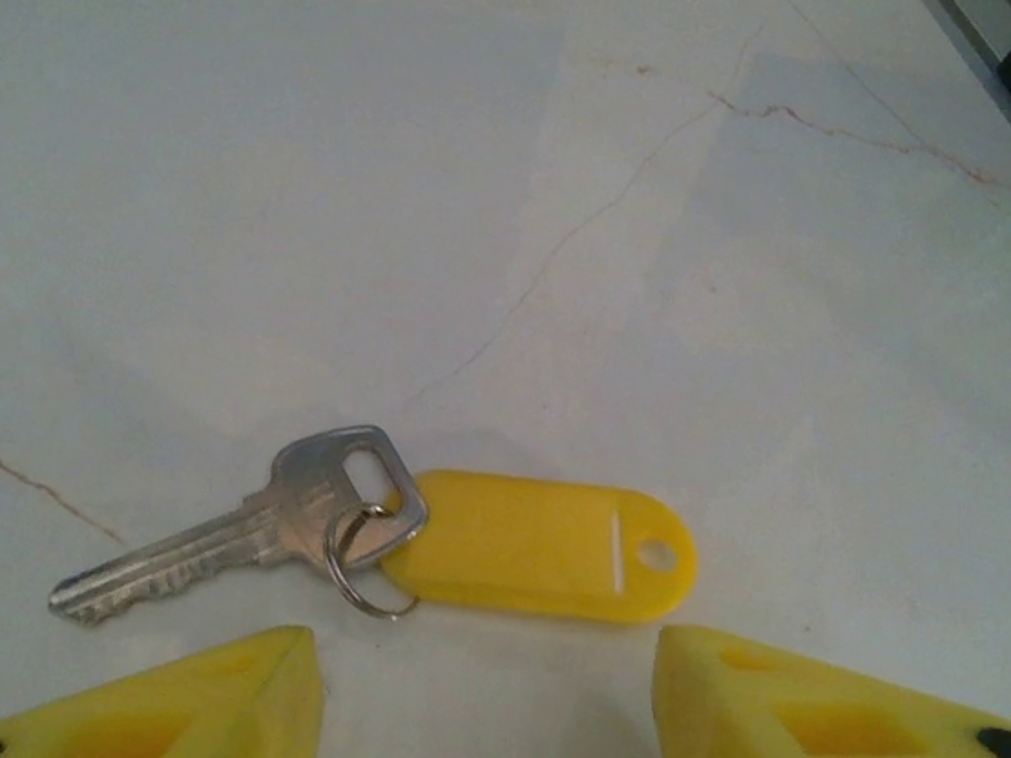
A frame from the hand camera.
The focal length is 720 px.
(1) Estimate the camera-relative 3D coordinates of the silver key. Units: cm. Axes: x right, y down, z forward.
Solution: (-2.9, 1.9, 10.8)
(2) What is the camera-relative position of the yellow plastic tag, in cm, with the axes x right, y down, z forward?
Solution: (0.4, 2.2, 10.8)
